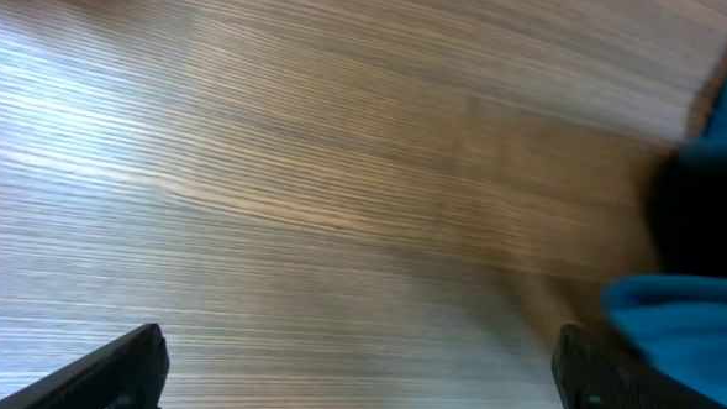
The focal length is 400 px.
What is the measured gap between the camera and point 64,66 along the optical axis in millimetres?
194

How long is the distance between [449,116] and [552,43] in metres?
0.090

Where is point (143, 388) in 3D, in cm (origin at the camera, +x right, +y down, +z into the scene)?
(-4.7, 4.0, 8.6)

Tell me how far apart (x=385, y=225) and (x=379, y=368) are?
9.0 cm

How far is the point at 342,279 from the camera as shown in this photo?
0.783ft

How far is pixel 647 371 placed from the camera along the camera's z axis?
0.070m

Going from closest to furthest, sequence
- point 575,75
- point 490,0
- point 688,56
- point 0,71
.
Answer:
1. point 0,71
2. point 490,0
3. point 575,75
4. point 688,56

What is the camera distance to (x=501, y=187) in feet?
0.860

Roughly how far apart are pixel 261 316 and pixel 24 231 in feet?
0.407

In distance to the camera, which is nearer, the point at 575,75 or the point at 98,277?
the point at 98,277

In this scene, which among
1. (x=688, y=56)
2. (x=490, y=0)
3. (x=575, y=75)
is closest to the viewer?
(x=490, y=0)

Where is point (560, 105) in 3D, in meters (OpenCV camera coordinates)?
(0.133, -0.067, 0.269)

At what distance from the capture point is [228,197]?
0.219 m

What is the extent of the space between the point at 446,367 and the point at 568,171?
0.513 ft

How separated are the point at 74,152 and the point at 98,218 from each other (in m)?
0.034

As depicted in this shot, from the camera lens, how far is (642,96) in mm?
286

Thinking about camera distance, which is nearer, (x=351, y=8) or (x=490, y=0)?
(x=351, y=8)

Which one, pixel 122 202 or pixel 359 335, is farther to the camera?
pixel 359 335

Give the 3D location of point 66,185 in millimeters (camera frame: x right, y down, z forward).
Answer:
(-148, -9, 198)

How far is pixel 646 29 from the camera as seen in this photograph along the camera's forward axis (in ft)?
0.927

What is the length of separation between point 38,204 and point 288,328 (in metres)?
0.142

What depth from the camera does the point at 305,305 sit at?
23.4cm

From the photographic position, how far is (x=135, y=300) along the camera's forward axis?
21.0 centimetres
